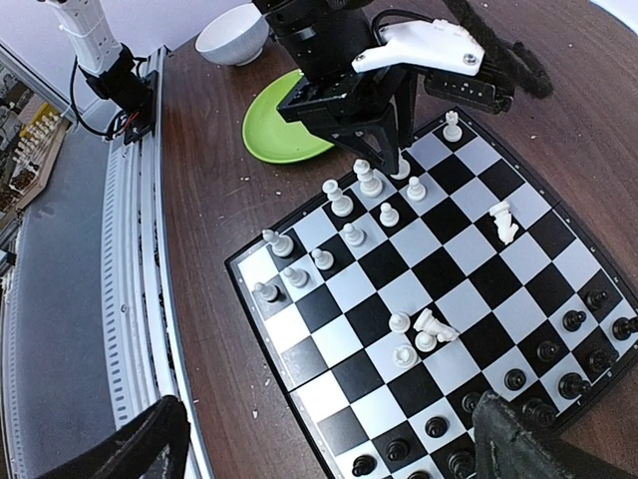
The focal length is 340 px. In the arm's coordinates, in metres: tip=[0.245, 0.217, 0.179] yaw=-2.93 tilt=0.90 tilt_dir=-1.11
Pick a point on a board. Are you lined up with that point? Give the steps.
Board: pixel (326, 338)
Going straight down, the gripper lands at: (391, 398)
Error right in the picture ≈ -0.049 m
Error up in the picture ≈ 0.049 m
Picture right, in the arm's axes = (cos(yaw), sin(yaw)) = (cos(-2.93), sin(-2.93)) = (-0.978, -0.210)
Picture up, in the arm's axes = (-sin(yaw), cos(yaw)) = (0.210, -0.978)
Move = error right * picture right + error up * picture up = -0.049 * (-0.978, -0.210) + 0.049 * (0.210, -0.978) = (0.058, -0.038) m
Target = tip + move = (0.245, 0.217) + (0.058, -0.038) = (0.303, 0.179) m
Distance to move = sqrt(0.058^2 + (-0.038)^2) = 0.069 m
Lined up (within 0.02 m)? 0.069 >= 0.02, so no
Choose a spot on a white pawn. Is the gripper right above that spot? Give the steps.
White pawn: pixel (342, 205)
Going straight down, the gripper lands at: (391, 398)
Error right in the picture ≈ -0.029 m
Error up in the picture ≈ 0.159 m
Picture right, in the arm's axes = (cos(yaw), sin(yaw)) = (cos(-2.93), sin(-2.93)) = (-0.978, -0.210)
Picture up, in the arm's axes = (-sin(yaw), cos(yaw)) = (0.210, -0.978)
Move = error right * picture right + error up * picture up = -0.029 * (-0.978, -0.210) + 0.159 * (0.210, -0.978) = (0.062, -0.149) m
Target = tip + move = (0.245, 0.217) + (0.062, -0.149) = (0.307, 0.068) m
Distance to move = sqrt(0.062^2 + (-0.149)^2) = 0.161 m
Lined up (within 0.02 m)? 0.161 >= 0.02, so no
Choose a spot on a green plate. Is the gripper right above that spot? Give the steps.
Green plate: pixel (280, 142)
Going straight down, the gripper lands at: (391, 398)
Error right in the picture ≈ -0.102 m
Error up in the picture ≈ 0.267 m
Picture right, in the arm's axes = (cos(yaw), sin(yaw)) = (cos(-2.93), sin(-2.93)) = (-0.978, -0.210)
Picture up, in the arm's axes = (-sin(yaw), cos(yaw)) = (0.210, -0.978)
Move = error right * picture right + error up * picture up = -0.102 * (-0.978, -0.210) + 0.267 * (0.210, -0.978) = (0.156, -0.240) m
Target = tip + move = (0.245, 0.217) + (0.156, -0.240) = (0.401, -0.023) m
Distance to move = sqrt(0.156^2 + (-0.240)^2) = 0.286 m
Lined up (within 0.02 m)? 0.286 >= 0.02, so no
